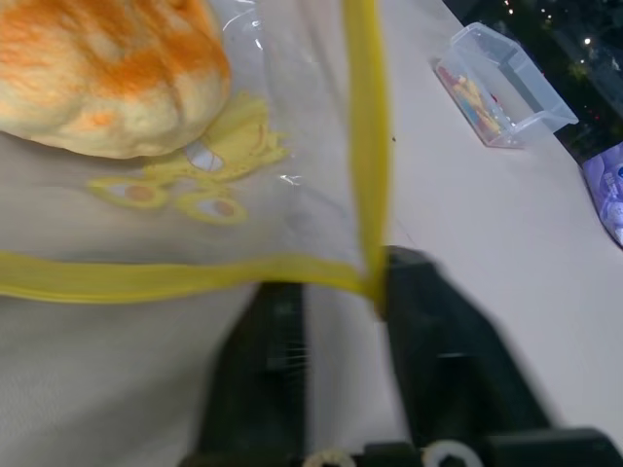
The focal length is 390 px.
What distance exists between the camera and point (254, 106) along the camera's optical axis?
0.17 m

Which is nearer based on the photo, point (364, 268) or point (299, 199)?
point (364, 268)

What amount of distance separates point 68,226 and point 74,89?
3.5 cm

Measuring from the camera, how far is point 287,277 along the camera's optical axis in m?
0.09

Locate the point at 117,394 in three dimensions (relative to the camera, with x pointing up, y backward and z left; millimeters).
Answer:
(-39, -92, 46)

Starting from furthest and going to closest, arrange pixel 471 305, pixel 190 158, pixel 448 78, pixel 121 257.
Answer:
1. pixel 448 78
2. pixel 190 158
3. pixel 121 257
4. pixel 471 305

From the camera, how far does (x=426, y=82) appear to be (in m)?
0.34

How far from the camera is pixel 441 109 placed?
0.33 m

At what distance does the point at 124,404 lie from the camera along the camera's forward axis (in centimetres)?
9.2

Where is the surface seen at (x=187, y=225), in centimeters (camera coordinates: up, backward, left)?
(0.2, -11.8, 3.6)

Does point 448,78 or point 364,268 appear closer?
point 364,268

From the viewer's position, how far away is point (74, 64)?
3.84 inches

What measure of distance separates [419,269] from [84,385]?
0.08m

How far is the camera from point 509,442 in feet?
0.16

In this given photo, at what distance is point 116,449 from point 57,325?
1.24 inches

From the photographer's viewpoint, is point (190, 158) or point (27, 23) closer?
point (27, 23)

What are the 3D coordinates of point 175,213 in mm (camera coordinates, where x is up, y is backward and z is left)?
(6, -117, 40)

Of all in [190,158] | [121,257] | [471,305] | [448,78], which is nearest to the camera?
[471,305]

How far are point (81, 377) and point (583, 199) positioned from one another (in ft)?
1.88

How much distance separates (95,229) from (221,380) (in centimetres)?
6.0

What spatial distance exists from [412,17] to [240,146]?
36.1 centimetres

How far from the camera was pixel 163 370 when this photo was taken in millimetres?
95

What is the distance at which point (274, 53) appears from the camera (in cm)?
19.0
